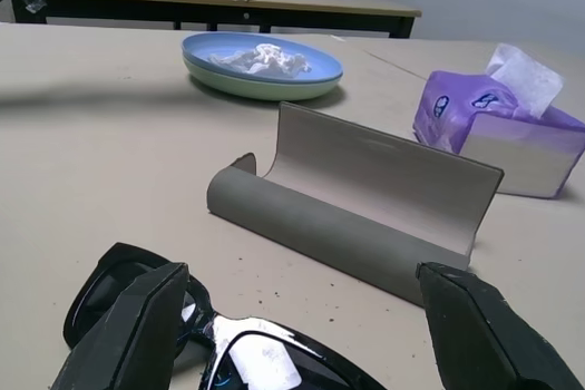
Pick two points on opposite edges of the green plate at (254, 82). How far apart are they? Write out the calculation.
Actual size: about 14.8 cm
Edges: (192, 75), (327, 92)
Size in pixels = sqrt((327 - 192)^2 + (92 - 75)^2) = 136 px
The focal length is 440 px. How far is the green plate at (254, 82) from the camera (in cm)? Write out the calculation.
Distance from the camera = focal length * actual size / size in pixels = 440 * 14.8 / 136 = 47.9 cm
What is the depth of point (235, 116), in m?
0.422
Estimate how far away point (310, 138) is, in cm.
31.5
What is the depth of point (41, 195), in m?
0.263
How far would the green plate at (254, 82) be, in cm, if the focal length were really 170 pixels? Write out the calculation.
Distance from the camera = focal length * actual size / size in pixels = 170 * 14.8 / 136 = 18.5 cm
